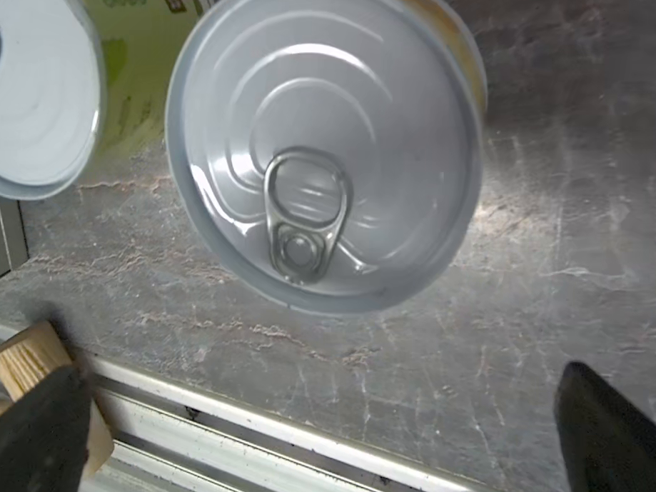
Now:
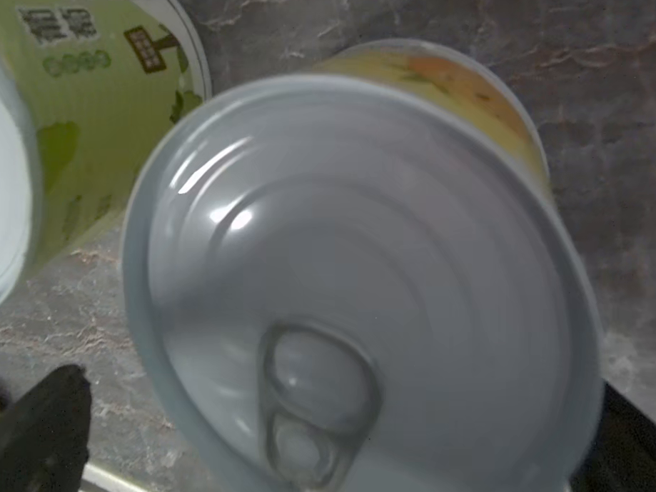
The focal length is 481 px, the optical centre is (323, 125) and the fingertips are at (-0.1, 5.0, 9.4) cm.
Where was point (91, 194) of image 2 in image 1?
[137, 97]
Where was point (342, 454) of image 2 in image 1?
[326, 245]
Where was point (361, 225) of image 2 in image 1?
[329, 77]
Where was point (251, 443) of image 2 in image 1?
[265, 258]
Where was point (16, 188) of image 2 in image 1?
[86, 85]
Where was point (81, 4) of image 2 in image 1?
out of view
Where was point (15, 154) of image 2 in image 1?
[86, 58]
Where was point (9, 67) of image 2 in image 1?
out of view
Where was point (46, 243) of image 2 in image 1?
[107, 130]
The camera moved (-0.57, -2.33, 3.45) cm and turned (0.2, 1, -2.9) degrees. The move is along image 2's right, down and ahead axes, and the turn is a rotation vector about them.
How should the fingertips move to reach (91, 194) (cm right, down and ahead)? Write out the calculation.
Match in image 1: (137, 97)
Lens distortion: small
With the camera's turn undone = (137, 97) rotated by (-0.2, -1, 2.9) degrees = (129, 89)
Disparity in y = 89 − 194 = -105 px
Pixels from centre = 89 − 125 = -36 px
Depth = (focal length × move down − pixels from centre × move ahead) / disparity = (481 × (-2.33) − (-36) × 3.45) / (-105) = (-1120.73 − (-124.2)) / (-105) = -996.53 / (-105) = 9.5 cm
Right of the camera = (x − centre x) × depth / focal length = (91 − 323) × 9.5 / 481 = -4.6 cm
Down from the camera = (y − centre y) × depth / focal length = (194 − 125) × 9.5 / 481 = 1.4 cm
From the fingertips = (right, down, depth) − fingertips = (-4.6, 1.4, 9.5) − (-0.1, 5.0, 9.4) = (-4.5, -3.6, 0.1) cm
Between the fingers? no
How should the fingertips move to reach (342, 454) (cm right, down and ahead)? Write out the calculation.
Match in image 1: (326, 245)
Lens distortion: small
With the camera's turn undone = (326, 245) rotated by (-0.2, -1, 2.9) degrees = (311, 247)
Disparity in y = 247 − 454 = -207 px
Pixels from centre = 247 − 125 = 122 px
Depth = (focal length × move down − pixels from centre × move ahead) / disparity = (481 × (-2.33) − 122 × 3.45) / (-207) = (-1120.73 − 420.9) / (-207) = -1541.63 / (-207) = 7.4 cm
Right of the camera ≈ 0.3 cm
Down from the camera ≈ 4.8 cm
From the fingertips = (right, down, depth) − fingertips = (0.3, 4.8, 7.4) − (-0.1, 5.0, 9.4) = (0.4, -0.2, -2.0) cm
Between the fingers? maybe
